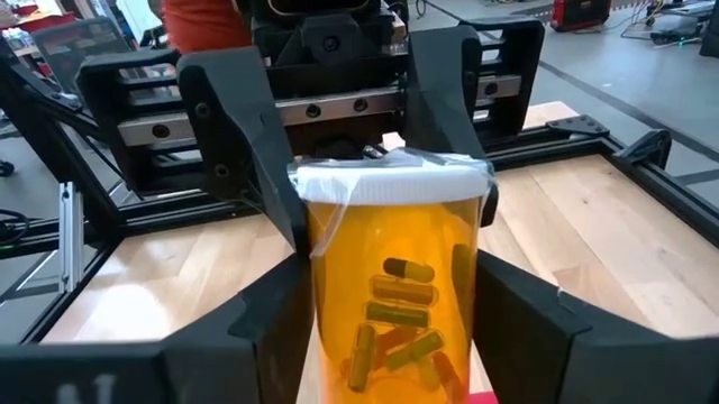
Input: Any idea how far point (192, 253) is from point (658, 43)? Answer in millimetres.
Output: I get 4441 millimetres.
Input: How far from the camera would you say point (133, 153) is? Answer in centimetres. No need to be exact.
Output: Approximately 15 centimetres.
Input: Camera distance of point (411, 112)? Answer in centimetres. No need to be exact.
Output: Somewhere near 14 centimetres.
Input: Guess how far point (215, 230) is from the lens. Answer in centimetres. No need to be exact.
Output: Around 53 centimetres.
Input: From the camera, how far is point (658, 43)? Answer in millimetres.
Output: It's 3362 millimetres away.
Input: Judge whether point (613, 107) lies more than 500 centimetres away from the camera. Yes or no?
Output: No.
